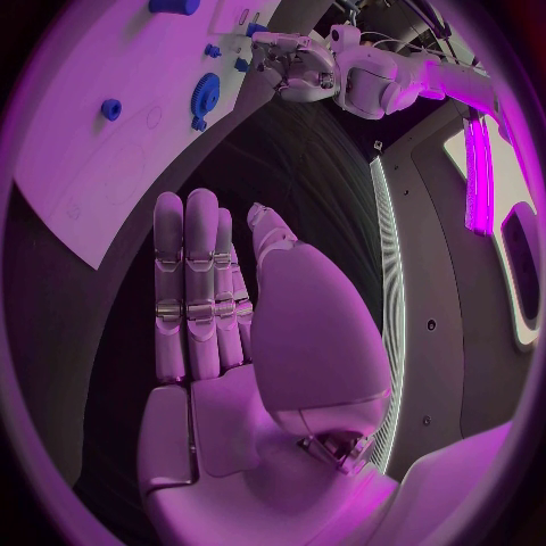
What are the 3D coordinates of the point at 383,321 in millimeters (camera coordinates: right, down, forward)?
(951, 318, 1022)

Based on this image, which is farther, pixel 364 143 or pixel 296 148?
pixel 364 143

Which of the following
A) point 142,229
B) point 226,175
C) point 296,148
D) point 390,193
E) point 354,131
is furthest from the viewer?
point 354,131

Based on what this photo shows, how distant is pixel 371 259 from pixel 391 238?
1.897ft

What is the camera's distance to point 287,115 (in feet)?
3.543

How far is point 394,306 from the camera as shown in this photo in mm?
1093

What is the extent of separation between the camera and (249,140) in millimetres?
715

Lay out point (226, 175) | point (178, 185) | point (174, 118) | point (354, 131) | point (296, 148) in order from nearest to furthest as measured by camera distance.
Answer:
point (174, 118) < point (178, 185) < point (226, 175) < point (296, 148) < point (354, 131)

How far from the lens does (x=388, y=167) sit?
195.4 cm

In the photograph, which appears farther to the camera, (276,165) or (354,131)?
(354,131)

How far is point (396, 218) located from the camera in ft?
4.849

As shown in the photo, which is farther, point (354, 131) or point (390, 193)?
point (354, 131)

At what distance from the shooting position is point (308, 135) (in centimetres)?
116.6

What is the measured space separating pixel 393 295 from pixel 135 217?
1.678 meters

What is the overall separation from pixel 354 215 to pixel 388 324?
81.1 cm

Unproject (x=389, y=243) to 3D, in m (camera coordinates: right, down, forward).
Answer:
(1.341, -0.258, 1.366)

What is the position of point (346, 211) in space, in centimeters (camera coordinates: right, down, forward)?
(63.8, -40.6, 111.6)

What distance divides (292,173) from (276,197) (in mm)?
247

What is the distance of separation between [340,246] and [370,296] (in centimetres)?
43.0

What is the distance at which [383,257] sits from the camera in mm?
1318

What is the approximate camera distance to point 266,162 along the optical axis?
0.743 meters

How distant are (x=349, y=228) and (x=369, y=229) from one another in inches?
17.22

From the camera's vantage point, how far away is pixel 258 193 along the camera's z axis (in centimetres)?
65.8
